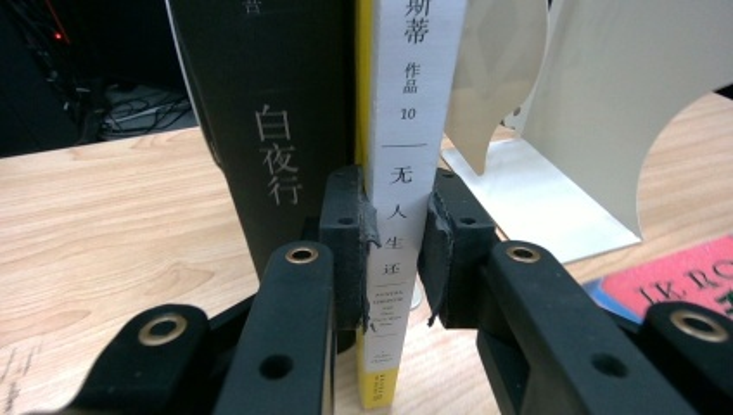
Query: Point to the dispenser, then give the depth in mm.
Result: I'd need a view that shows the dispenser, and this one doesn't.
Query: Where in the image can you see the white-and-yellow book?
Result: (407,173)
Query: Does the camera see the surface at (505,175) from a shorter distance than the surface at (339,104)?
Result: nope
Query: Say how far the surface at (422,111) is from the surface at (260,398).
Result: approx. 59 millimeters
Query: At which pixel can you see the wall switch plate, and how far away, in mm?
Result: I can't see the wall switch plate here.
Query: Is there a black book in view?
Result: yep
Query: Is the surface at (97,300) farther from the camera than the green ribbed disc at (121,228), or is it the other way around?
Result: No green ribbed disc in view, so I can't say.
